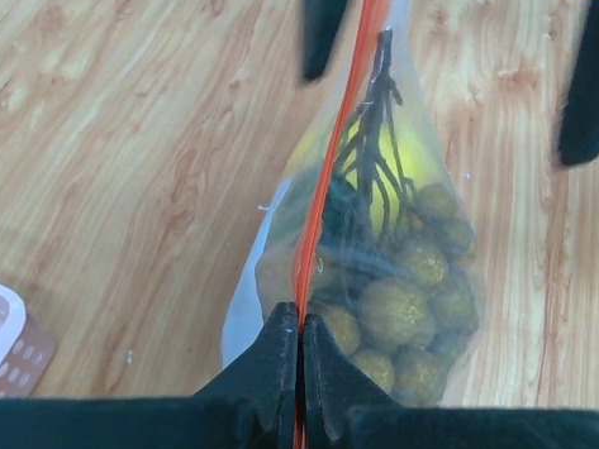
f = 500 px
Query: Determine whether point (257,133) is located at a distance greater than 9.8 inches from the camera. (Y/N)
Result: Y
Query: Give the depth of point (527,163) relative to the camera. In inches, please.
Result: Roughly 17.5 inches.
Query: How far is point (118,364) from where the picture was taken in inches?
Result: About 13.2 inches from the camera.
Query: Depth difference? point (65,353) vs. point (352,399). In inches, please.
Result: I'd say 10.1 inches.
